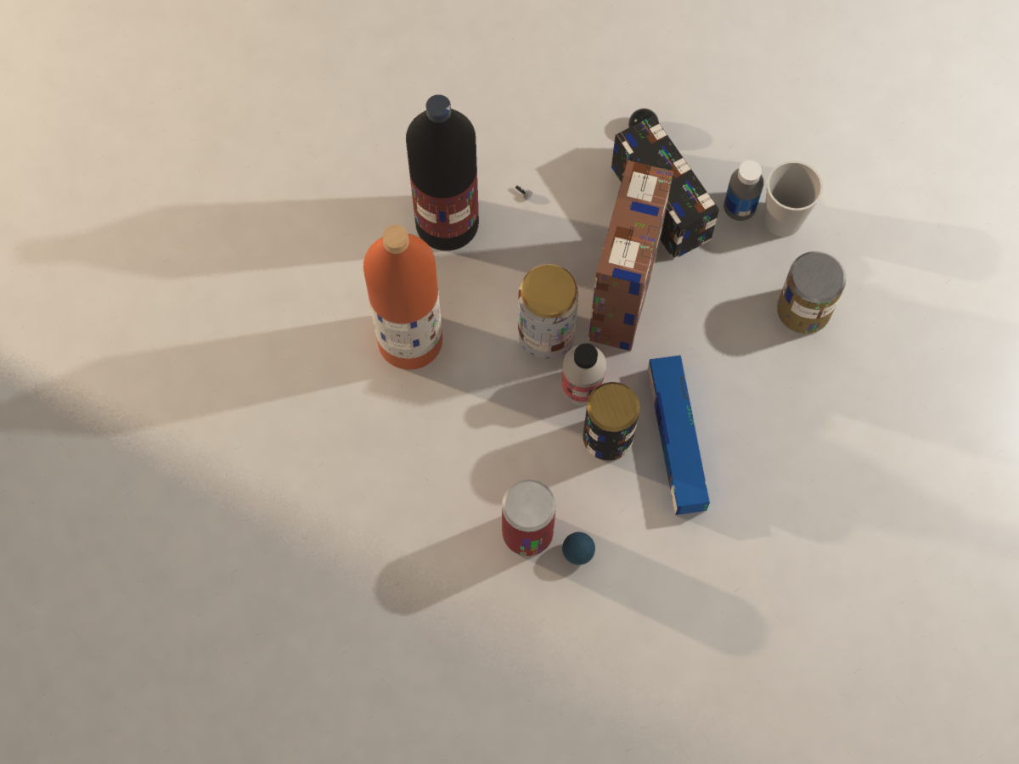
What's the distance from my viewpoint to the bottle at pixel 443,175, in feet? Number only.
6.7
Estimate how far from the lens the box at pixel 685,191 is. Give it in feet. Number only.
7.1
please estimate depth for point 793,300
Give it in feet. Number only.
6.9
